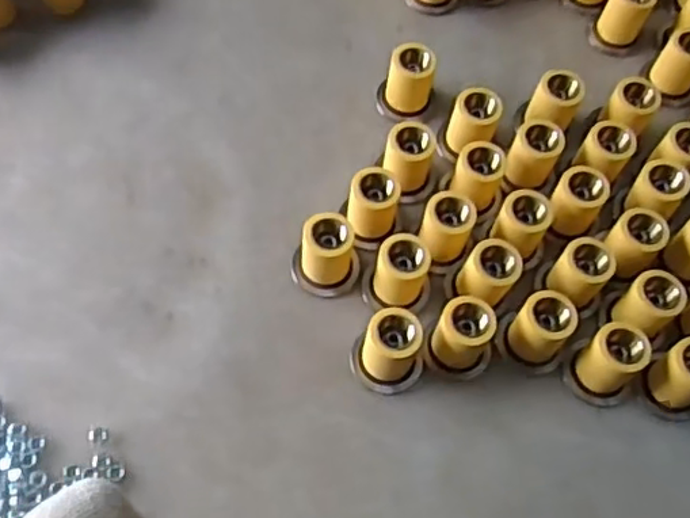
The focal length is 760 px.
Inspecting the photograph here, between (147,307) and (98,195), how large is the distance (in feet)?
0.212

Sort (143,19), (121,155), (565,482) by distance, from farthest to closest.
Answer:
1. (143,19)
2. (121,155)
3. (565,482)

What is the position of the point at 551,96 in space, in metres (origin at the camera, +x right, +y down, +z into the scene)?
(0.100, -0.078, 0.369)

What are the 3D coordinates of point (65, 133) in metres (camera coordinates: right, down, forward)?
(-0.139, -0.062, 0.376)

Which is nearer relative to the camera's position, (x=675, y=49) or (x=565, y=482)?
(x=565, y=482)

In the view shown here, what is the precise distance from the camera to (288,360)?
0.325m

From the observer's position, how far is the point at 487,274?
1.059ft

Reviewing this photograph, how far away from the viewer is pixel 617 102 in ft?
1.215

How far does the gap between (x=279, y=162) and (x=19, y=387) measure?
155mm

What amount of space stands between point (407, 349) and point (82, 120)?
0.672 feet

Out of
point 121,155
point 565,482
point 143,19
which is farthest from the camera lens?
point 143,19

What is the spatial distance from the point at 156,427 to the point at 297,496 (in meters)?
0.064

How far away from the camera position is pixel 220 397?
0.316 m

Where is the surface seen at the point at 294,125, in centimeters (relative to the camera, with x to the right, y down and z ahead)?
(-2.5, -6.7, 38.1)

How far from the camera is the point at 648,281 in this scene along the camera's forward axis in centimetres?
32.5

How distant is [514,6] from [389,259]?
19.8 centimetres

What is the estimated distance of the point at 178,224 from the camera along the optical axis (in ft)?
1.167

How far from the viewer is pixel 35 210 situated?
0.355 metres

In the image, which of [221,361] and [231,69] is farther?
[231,69]

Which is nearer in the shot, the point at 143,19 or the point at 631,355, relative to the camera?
the point at 631,355

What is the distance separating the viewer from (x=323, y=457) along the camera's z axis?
304 mm

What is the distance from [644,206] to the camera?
0.353 meters

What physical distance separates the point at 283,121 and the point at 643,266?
0.183 metres
